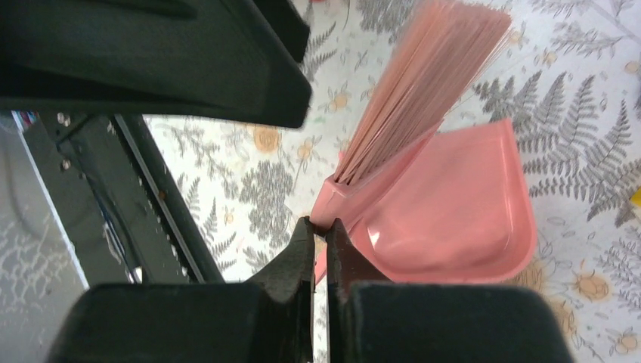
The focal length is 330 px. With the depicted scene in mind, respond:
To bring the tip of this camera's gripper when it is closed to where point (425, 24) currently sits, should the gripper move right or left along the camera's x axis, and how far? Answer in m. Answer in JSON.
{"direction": "right", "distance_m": 0.027}

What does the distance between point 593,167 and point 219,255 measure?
1.119 ft

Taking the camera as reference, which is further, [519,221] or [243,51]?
[519,221]

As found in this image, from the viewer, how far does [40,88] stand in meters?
0.067

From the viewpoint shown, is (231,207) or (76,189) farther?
(76,189)

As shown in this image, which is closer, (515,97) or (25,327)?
(515,97)

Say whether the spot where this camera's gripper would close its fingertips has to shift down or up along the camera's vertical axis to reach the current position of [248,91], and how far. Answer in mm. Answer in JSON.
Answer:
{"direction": "up", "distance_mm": 41}

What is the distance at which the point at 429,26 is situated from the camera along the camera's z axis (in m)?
0.083

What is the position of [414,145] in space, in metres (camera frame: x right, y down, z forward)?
(0.034, -0.015, 0.121)

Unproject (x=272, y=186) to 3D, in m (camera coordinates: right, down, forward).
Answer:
(-0.051, 0.001, 0.324)

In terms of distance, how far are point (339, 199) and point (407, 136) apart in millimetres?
31

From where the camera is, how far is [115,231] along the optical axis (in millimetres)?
370

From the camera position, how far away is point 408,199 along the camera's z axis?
29.0 cm

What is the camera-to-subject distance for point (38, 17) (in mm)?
64

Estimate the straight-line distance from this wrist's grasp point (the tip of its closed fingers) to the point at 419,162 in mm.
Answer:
168

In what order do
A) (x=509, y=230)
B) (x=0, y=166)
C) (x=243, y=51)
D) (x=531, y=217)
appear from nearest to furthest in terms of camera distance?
(x=243, y=51) → (x=531, y=217) → (x=509, y=230) → (x=0, y=166)

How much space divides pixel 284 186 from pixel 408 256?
0.436ft

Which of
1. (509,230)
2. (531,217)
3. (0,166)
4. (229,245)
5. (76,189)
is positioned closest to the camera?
(531,217)

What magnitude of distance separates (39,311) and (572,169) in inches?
22.95

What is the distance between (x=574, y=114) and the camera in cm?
26.0

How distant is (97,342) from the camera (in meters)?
0.030

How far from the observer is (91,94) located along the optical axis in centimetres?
7.1

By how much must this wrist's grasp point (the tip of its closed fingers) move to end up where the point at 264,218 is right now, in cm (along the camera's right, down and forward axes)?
(-5.8, 1.5, 17.5)

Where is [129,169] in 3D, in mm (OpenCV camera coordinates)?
(-221, -18, 370)

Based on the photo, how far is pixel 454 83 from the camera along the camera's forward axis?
0.338ft

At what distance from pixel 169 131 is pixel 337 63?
19.7cm

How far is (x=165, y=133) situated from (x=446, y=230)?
1.006 ft
